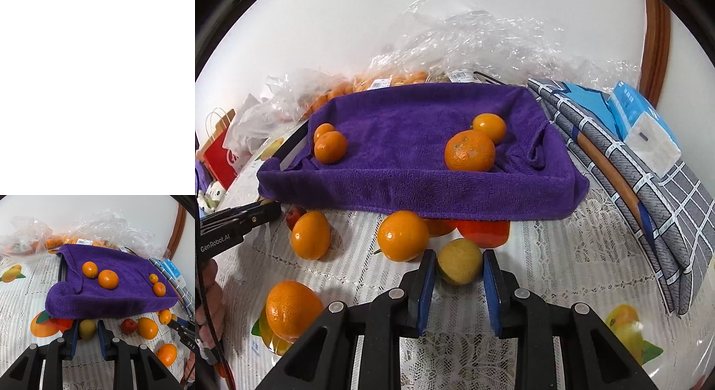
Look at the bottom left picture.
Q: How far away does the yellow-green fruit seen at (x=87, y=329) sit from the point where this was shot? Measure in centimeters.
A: 10.5 cm.
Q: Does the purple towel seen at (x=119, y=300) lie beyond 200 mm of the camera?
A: no
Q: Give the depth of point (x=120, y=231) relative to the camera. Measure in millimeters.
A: It's roughly 353 mm from the lens.
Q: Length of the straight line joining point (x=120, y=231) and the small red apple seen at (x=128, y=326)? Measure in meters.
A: Approximately 0.411 m.
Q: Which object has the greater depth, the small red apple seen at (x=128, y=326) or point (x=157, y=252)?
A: That's point (x=157, y=252).
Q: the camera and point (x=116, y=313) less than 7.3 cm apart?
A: no
